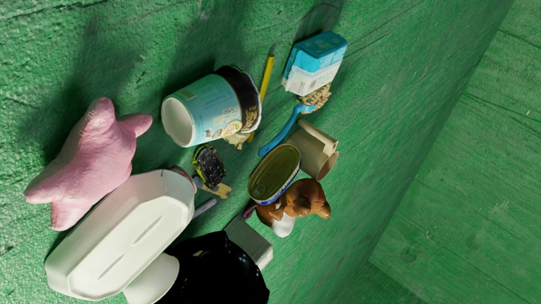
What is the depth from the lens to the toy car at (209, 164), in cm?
105.9
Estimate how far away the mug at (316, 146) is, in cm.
134.6
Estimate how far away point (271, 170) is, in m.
1.278
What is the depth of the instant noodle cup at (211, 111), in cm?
87.0
